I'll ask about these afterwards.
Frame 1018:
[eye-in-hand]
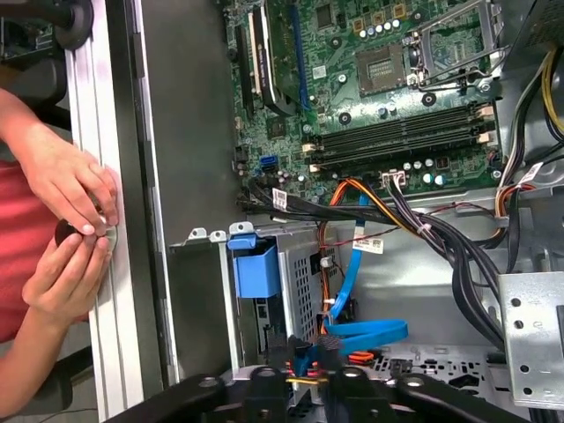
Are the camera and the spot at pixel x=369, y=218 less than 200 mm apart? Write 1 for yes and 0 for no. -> 0
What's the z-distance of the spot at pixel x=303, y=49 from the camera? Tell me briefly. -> 353 mm or so.
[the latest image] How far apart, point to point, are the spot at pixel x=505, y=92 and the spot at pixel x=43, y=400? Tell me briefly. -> About 844 mm, straight-line.
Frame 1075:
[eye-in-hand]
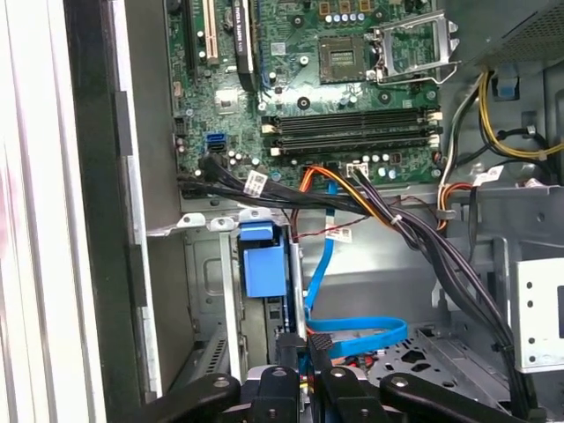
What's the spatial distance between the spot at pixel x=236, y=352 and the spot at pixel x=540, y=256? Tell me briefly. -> About 191 mm.
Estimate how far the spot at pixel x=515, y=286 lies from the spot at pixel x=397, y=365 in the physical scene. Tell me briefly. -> Best guess: 138 mm.
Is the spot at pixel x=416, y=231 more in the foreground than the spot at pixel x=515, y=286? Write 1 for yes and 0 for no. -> 0
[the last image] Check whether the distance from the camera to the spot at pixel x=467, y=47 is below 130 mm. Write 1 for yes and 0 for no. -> 0
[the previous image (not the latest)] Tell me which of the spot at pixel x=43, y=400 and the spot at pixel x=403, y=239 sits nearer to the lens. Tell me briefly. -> The spot at pixel x=403, y=239, by the look of it.
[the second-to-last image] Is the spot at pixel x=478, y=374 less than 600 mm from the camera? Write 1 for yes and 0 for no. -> 1
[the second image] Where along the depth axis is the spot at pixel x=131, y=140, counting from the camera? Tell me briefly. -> It's 174 mm away.
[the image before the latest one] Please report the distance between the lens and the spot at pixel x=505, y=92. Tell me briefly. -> The depth is 290 mm.
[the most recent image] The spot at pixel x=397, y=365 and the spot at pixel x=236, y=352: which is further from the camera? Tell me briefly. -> Looks like the spot at pixel x=397, y=365.
